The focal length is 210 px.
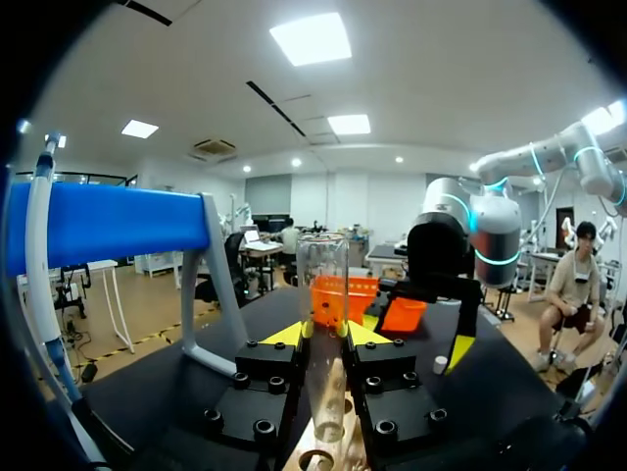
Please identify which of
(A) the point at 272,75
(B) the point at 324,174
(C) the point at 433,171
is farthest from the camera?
(B) the point at 324,174

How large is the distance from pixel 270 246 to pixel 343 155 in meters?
2.859

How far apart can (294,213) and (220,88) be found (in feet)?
13.493

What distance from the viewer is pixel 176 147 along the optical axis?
3005 mm

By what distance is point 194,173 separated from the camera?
4.198 meters

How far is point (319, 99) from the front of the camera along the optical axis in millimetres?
2178

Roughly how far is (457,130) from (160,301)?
5.047m

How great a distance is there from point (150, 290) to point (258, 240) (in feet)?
6.781

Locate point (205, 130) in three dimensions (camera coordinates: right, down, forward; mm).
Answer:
(-1954, -1902, 2620)

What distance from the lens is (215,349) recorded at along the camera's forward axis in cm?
31.7

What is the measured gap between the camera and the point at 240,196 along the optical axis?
5986mm

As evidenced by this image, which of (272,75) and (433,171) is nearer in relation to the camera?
(272,75)

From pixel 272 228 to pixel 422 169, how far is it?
433.7 cm

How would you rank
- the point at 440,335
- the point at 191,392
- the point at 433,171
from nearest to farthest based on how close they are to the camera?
the point at 191,392 < the point at 440,335 < the point at 433,171

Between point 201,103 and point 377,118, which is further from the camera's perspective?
point 377,118

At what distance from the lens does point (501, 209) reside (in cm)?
25.5

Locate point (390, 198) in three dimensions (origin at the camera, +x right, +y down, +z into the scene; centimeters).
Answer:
(166.2, -118.2, 495.8)

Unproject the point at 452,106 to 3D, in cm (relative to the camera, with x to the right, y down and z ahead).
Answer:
(165.5, -180.4, 185.9)

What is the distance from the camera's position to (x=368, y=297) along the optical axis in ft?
1.404

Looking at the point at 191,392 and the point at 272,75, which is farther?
the point at 272,75

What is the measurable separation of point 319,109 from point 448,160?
2.963 meters

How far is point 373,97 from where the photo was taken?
2055 mm

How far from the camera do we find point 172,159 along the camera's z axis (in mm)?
3511
